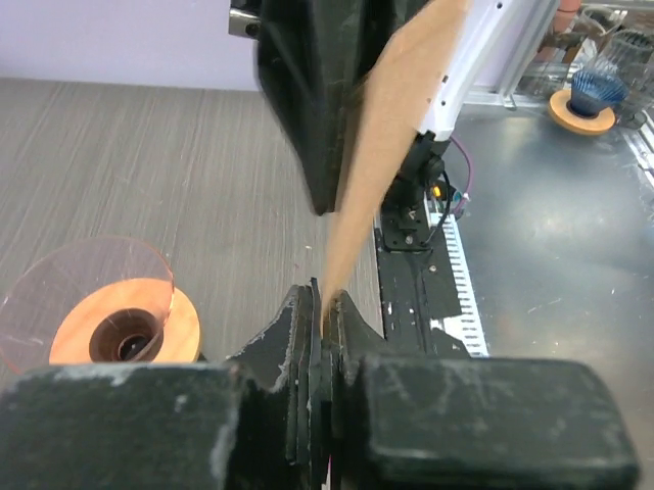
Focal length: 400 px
What depth would a depth sensor at the camera report for point (173, 472), in millimeters?
Answer:
Roughly 29 mm from the viewpoint.
Looking at this photo, what's the depth of point (348, 128), in millimeters?
Answer:
135 mm or so.
Point (322, 79) or point (266, 207): which one is farther away from the camera?
Answer:
It's point (266, 207).
Estimate the camera's range to point (483, 194). Answer in millimeters.
Answer:
Maybe 654 mm.
what depth is point (458, 192) at
Answer in millimeters.
Answer:
I'd say 648 mm.
So how far is point (322, 79) from point (348, 128), in millimeters?
Answer:
Roughly 18 mm in a straight line.
Point (173, 472) to point (483, 194), how far, in millimeters?
Answer:
Looks like 687 mm.
